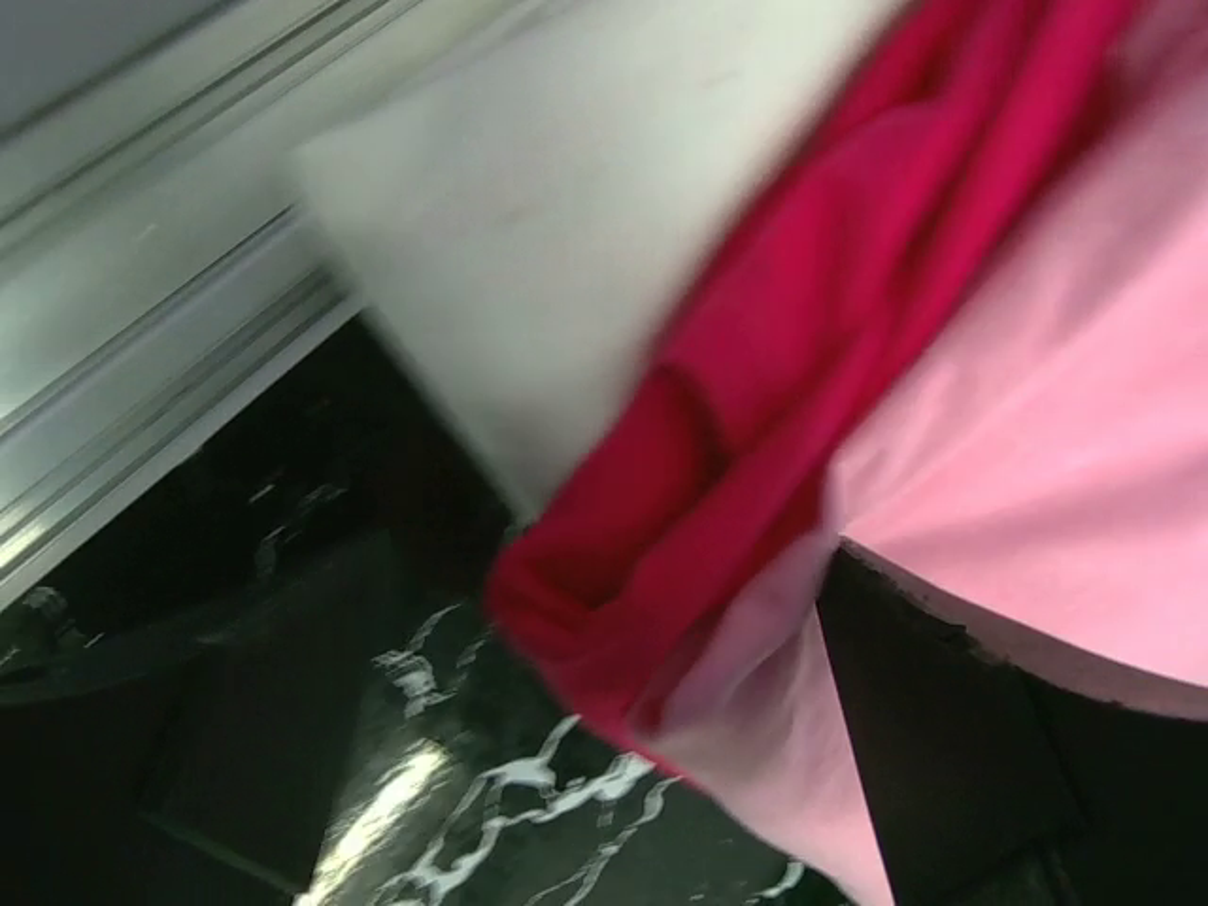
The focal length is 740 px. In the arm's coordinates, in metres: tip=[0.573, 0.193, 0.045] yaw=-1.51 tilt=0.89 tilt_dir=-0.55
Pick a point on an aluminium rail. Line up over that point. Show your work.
Aluminium rail: pixel (151, 378)
Going straight down, the gripper lands at: (597, 555)
Offset right in the image ≈ -0.073 m
Offset up in the image ≈ 0.036 m
Image right, in the arm's axes = (cos(yaw), sin(yaw)) = (cos(-1.51), sin(-1.51)) = (0.061, -0.998)
Image up, in the arm's axes = (-sin(yaw), cos(yaw)) = (0.998, 0.061)
Move = offset right × image right + offset up × image up = -0.073 × (0.061, -0.998) + 0.036 × (0.998, 0.061) = (0.031, 0.075) m
Goal = tip + move = (0.573, 0.193) + (0.031, 0.075) = (0.604, 0.268) m
Distance to move = √(0.031² + 0.075²) = 0.081 m
Lined up before the move (within 0.02 m)? 0.081 ≥ 0.02, so no
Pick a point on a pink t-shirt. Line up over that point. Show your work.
Pink t-shirt: pixel (1057, 453)
Going straight down, the gripper lands at: (597, 555)
Offset right in the image ≈ 0.079 m
Offset up in the image ≈ 0.021 m
Image right, in the arm's axes = (cos(yaw), sin(yaw)) = (cos(-1.51), sin(-1.51)) = (0.061, -0.998)
Image up, in the arm's axes = (-sin(yaw), cos(yaw)) = (0.998, 0.061)
Move = offset right × image right + offset up × image up = 0.079 × (0.061, -0.998) + 0.021 × (0.998, 0.061) = (0.026, -0.078) m
Goal = tip + move = (0.573, 0.193) + (0.026, -0.078) = (0.599, 0.115) m
Distance to move = √(0.026² + (-0.078)²) = 0.082 m
Lined up before the move (within 0.02 m)? 0.082 ≥ 0.02, so no
